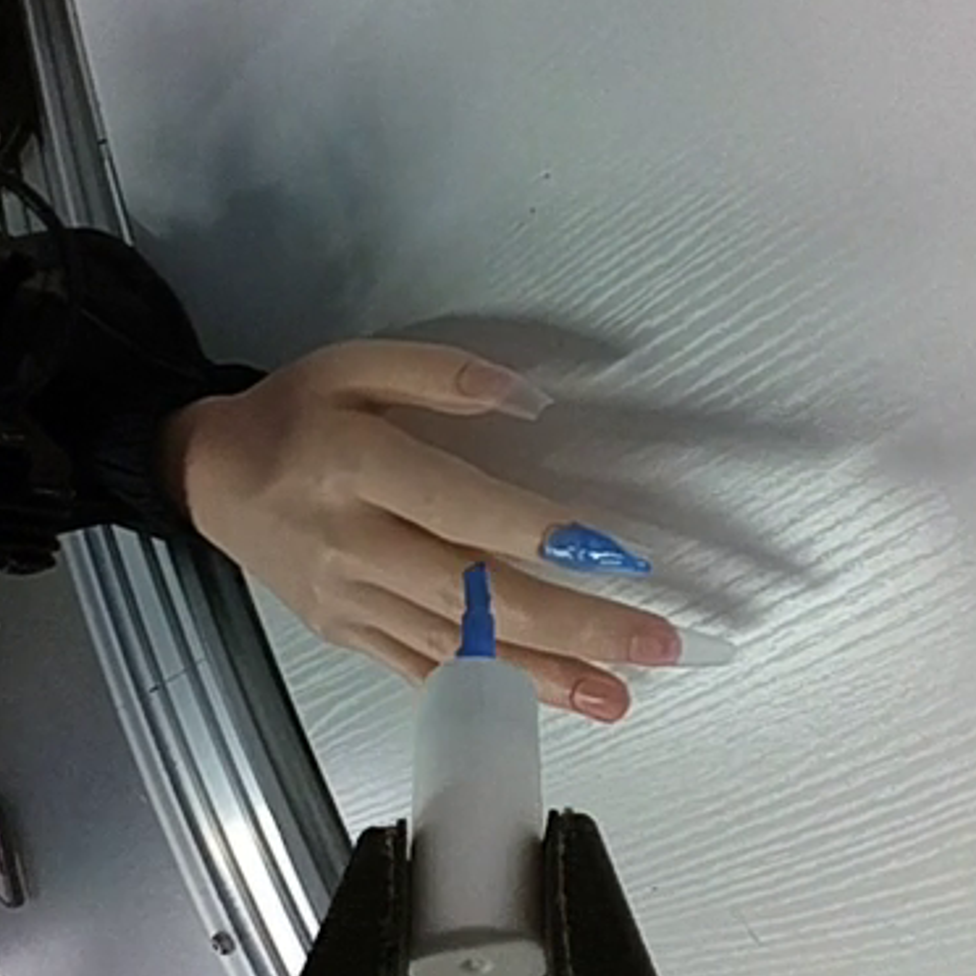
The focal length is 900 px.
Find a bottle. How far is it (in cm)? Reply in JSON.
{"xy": [476, 864], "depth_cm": 8.4}
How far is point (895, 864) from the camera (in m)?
0.20
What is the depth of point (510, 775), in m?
0.10
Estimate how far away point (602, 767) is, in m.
0.25
